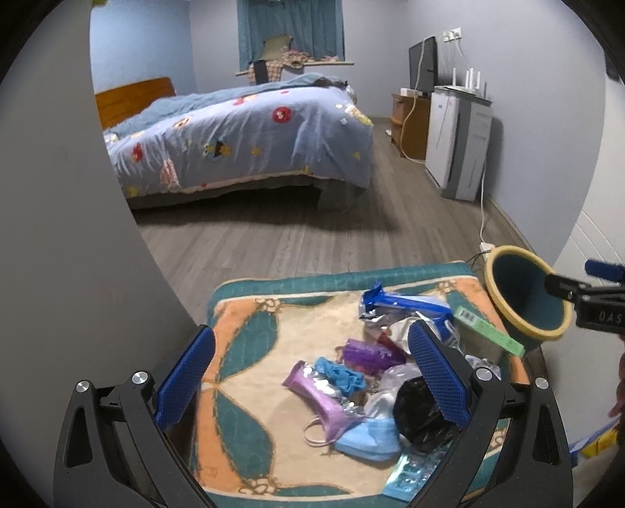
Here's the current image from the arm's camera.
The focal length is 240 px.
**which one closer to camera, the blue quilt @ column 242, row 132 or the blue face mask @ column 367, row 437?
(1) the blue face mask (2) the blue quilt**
(1) the blue face mask

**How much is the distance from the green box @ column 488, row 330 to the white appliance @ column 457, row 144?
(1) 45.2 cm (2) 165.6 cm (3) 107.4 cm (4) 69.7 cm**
(3) 107.4 cm

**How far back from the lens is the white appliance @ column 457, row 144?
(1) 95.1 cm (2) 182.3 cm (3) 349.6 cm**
(1) 95.1 cm

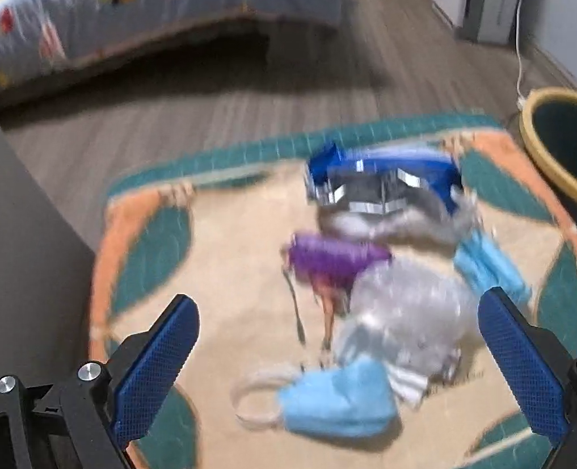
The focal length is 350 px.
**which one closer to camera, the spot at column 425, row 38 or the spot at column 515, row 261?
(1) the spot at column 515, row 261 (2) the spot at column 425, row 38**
(1) the spot at column 515, row 261

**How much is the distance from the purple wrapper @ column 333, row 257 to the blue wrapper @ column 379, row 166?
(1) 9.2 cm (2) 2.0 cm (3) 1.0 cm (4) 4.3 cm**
(1) 9.2 cm

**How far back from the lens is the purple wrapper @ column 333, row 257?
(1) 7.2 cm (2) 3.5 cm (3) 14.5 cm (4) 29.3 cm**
(4) 29.3 cm

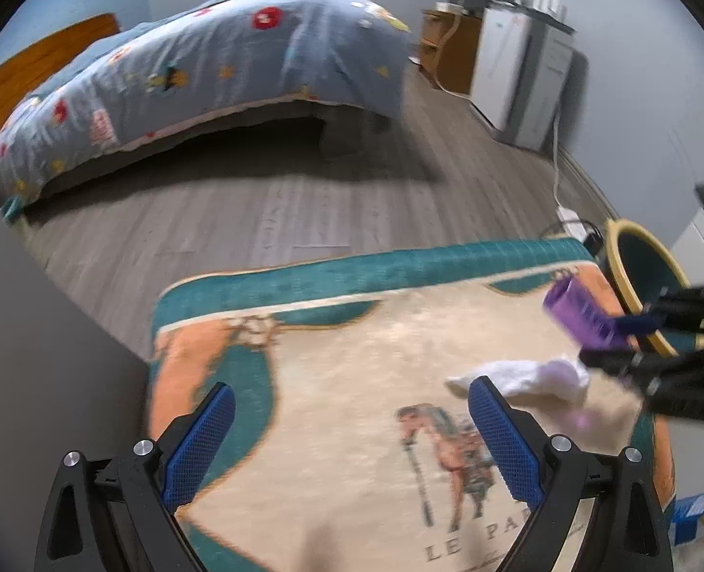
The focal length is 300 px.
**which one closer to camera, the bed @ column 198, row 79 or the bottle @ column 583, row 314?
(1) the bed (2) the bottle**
(2) the bottle

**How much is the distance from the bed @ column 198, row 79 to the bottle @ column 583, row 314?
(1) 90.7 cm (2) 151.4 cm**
(1) 90.7 cm

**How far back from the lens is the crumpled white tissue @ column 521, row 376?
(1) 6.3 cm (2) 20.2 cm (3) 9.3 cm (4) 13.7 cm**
(2) 20.2 cm

